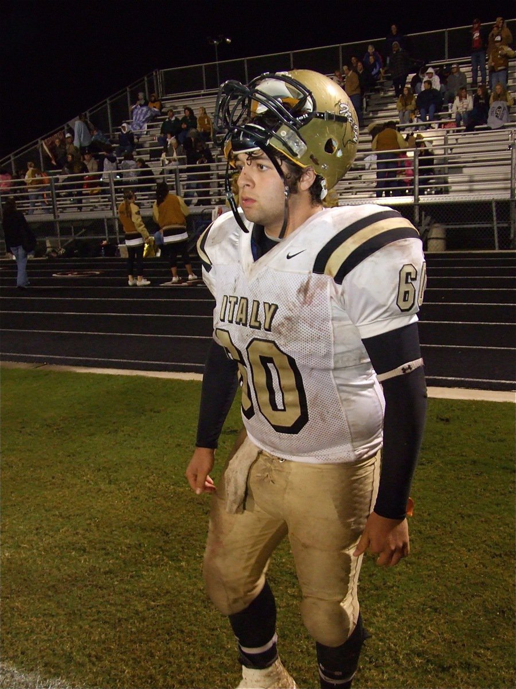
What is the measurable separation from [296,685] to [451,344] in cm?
520

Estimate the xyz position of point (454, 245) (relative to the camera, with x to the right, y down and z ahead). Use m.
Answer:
(3.85, -1.93, 12.78)

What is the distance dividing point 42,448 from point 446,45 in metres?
17.2

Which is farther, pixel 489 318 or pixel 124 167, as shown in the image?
pixel 124 167

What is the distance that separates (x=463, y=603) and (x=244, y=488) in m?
1.38

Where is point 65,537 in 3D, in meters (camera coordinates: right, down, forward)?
(-1.05, 1.05, 3.55)

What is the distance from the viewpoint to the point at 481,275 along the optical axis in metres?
10.2

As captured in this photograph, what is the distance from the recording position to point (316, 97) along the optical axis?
188 centimetres

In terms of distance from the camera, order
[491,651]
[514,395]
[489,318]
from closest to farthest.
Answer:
[491,651], [514,395], [489,318]

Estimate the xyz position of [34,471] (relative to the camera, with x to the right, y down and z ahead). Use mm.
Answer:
(-1507, 855, 4402)

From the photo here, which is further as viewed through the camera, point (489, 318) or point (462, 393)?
point (489, 318)

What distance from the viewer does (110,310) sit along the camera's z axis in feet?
33.0

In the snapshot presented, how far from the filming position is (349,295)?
1.72 m

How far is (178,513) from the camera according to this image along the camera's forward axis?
146 inches

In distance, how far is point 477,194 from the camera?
503 inches

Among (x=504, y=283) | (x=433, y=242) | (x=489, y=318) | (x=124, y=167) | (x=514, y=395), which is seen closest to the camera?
(x=514, y=395)

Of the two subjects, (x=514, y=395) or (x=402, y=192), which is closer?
(x=514, y=395)

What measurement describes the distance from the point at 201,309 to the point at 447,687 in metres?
7.49

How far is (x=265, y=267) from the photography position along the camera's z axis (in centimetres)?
190

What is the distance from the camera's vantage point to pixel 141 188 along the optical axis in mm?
17125

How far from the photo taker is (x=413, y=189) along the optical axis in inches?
519

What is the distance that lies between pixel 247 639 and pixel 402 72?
16581 millimetres

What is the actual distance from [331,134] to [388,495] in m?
1.03
